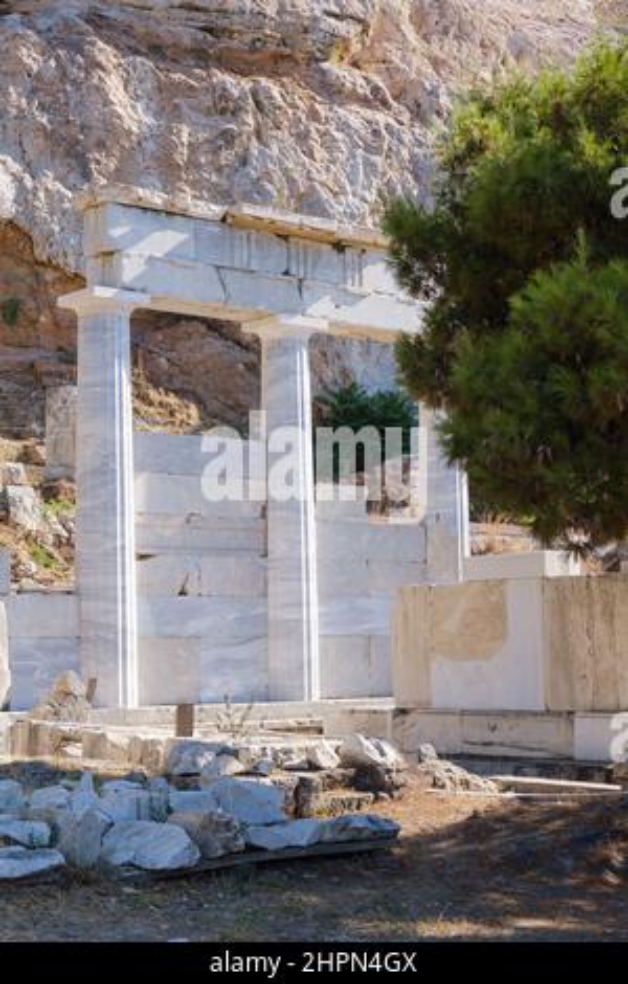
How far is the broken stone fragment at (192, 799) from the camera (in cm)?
988.3
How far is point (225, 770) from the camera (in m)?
12.117
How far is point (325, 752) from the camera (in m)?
12.773
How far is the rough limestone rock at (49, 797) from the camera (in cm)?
1038.3
